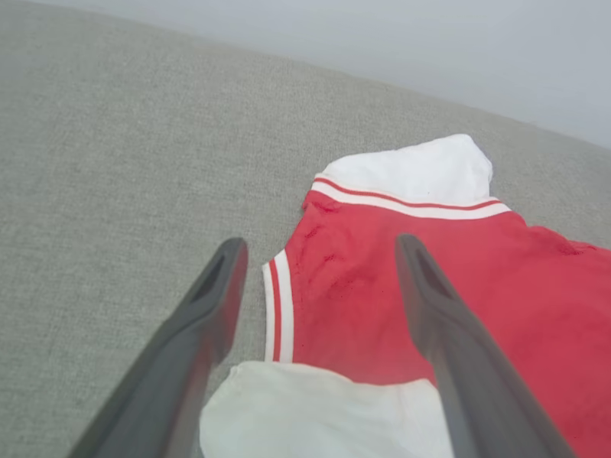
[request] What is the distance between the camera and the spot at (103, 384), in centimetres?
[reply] 18.4 centimetres or so.
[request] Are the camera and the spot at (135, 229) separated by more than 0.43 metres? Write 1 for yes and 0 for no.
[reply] 0
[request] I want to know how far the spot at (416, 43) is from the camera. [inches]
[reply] 20.8 inches.
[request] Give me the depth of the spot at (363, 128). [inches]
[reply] Estimated at 13.3 inches.
